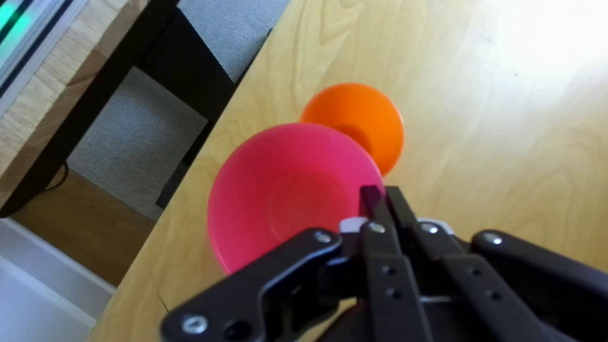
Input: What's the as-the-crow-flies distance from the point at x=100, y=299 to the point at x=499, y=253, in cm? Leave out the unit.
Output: 119.4
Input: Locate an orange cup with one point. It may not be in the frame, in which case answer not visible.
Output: x=370, y=114
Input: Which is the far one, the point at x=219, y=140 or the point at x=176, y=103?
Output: point at x=176, y=103
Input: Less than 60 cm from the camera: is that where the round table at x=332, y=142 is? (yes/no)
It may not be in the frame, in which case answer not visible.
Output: not visible
